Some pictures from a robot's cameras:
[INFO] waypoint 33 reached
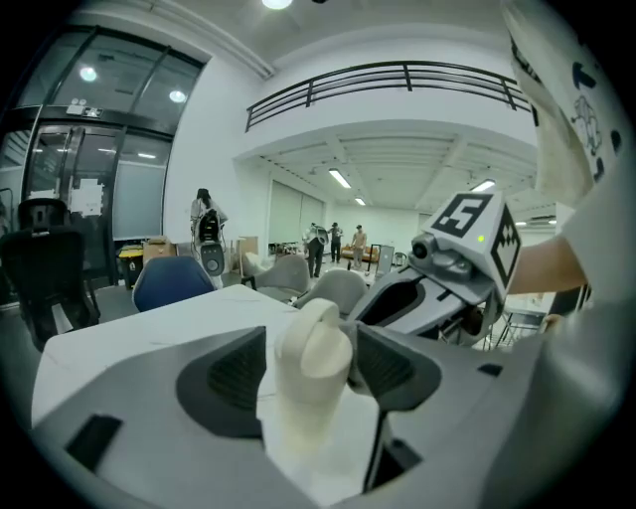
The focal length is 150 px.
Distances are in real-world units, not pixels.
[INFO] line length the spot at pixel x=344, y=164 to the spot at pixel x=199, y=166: 2.72 m.
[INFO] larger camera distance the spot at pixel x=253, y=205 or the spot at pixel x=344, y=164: The spot at pixel x=253, y=205.
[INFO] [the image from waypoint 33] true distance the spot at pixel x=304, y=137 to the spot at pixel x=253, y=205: 1.92 m.
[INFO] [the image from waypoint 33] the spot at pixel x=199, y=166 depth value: 1.99 m.
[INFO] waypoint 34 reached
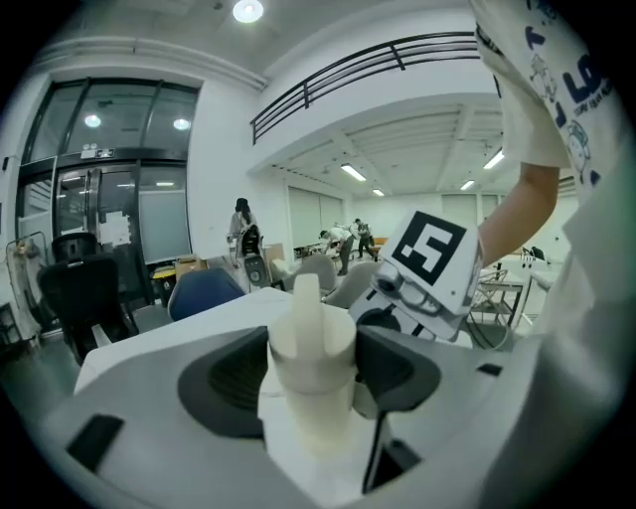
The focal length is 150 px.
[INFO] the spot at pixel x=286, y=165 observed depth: 3.22 m.
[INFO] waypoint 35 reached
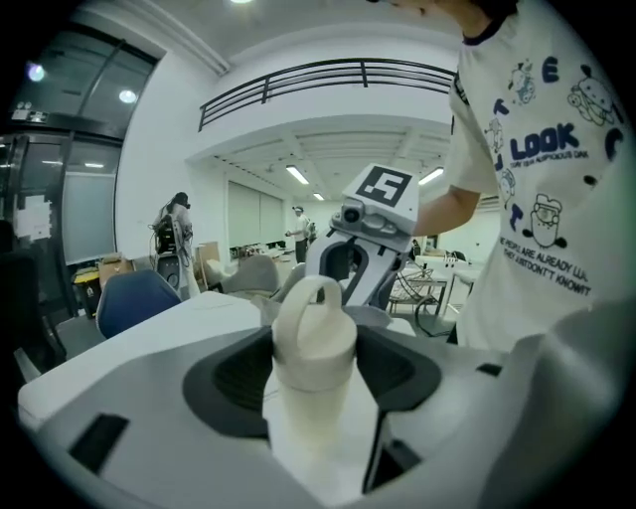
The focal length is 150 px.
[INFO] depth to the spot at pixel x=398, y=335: 0.07 m.
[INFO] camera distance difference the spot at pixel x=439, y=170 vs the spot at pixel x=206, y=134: 0.42 m.
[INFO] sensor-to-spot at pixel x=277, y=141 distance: 2.26 m.
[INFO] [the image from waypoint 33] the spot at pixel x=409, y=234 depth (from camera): 4.92 m.
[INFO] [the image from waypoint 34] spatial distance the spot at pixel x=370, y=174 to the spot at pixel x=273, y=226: 2.97 m.
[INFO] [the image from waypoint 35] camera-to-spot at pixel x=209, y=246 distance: 2.70 m.
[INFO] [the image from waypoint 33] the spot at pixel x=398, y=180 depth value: 3.40 m.
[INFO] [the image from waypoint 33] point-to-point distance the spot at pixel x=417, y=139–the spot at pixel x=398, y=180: 1.83 m.
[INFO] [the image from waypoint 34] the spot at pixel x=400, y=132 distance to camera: 1.89 m.
